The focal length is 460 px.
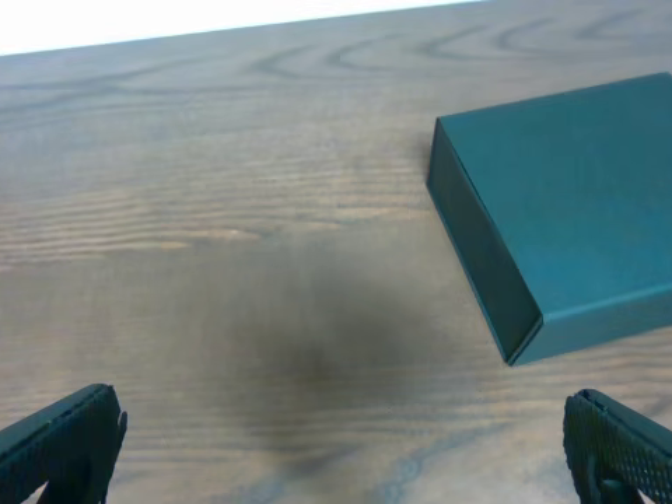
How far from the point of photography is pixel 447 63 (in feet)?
1.71

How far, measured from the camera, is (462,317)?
347 millimetres

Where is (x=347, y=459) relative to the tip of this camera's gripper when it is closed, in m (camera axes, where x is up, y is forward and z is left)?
(-0.102, 0.202, -0.007)

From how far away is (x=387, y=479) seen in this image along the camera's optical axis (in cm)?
28.9

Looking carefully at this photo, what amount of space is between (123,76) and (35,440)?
57.7 centimetres

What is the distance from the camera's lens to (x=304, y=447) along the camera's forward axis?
0.30 meters

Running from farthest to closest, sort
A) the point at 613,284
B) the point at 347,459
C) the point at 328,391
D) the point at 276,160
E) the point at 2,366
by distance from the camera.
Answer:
the point at 276,160 → the point at 2,366 → the point at 328,391 → the point at 347,459 → the point at 613,284

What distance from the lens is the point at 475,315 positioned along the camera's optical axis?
1.140ft

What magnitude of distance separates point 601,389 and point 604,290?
0.302 ft

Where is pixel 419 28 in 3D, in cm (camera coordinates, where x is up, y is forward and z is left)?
(27.9, 56.4, -10.4)

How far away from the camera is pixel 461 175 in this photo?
32.6cm

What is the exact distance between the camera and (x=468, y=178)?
31.9 centimetres

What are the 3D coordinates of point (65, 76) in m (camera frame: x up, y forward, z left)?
(0.216, 0.560, 0.333)

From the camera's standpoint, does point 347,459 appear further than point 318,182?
No

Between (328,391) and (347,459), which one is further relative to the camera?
(328,391)

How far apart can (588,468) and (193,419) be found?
286 mm

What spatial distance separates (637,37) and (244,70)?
46.8 centimetres

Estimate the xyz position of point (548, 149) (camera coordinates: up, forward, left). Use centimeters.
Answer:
(7.5, 32.6, -15.4)

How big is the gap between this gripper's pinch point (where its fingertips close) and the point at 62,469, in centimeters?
5.1

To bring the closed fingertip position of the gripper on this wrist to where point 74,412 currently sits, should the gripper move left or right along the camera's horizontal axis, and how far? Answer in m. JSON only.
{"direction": "left", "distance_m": 0.047}

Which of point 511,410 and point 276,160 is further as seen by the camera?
point 276,160

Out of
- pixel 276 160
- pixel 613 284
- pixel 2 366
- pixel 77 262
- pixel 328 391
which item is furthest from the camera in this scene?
pixel 276 160

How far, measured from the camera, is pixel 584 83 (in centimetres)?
48.8

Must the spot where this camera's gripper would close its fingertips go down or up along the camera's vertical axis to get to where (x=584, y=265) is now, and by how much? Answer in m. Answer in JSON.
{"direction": "up", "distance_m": 0.026}

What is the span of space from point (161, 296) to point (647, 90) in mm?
425

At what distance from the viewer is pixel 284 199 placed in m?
0.42

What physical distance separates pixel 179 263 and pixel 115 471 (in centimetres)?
16.3
